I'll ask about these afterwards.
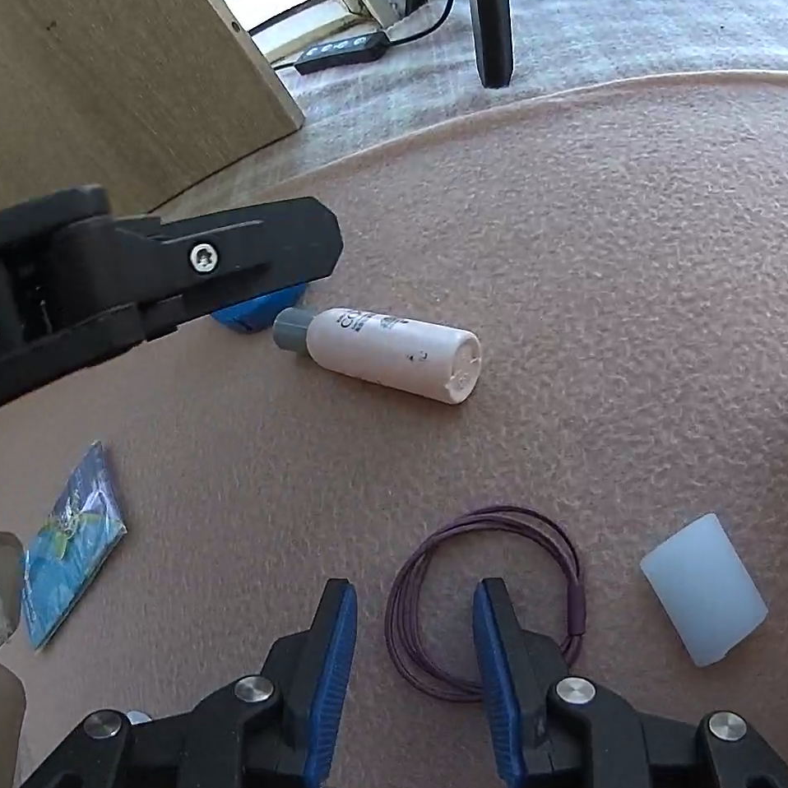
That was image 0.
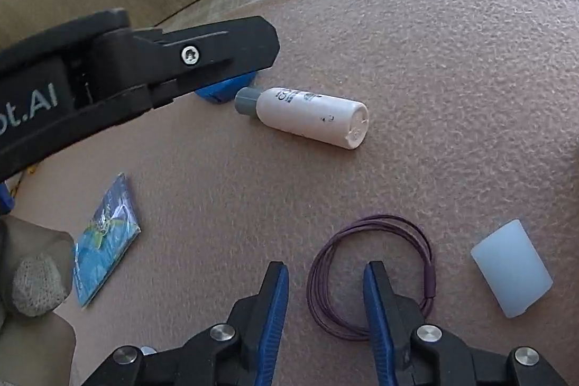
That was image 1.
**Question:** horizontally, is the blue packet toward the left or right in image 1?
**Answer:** left

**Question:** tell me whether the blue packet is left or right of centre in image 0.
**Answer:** left

